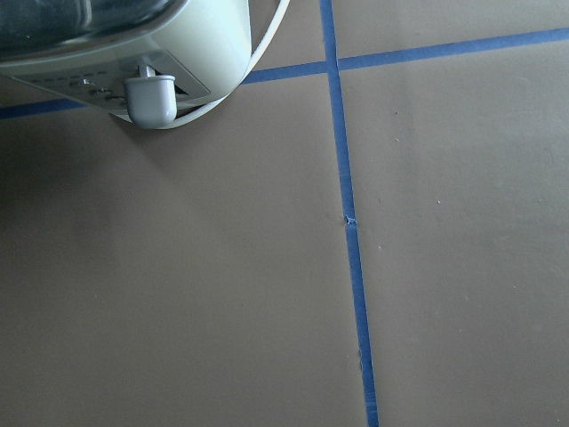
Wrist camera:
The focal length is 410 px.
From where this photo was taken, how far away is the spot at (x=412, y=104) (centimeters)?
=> Approximately 34.2cm.
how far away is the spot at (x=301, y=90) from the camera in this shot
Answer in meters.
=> Roughly 0.346m from the viewpoint.
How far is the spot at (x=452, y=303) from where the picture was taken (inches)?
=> 13.8in.
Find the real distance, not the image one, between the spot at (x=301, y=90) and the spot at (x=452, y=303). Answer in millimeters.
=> I get 220mm.
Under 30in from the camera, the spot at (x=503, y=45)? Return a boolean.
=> true
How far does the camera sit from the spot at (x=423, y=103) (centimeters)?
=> 34.2cm.
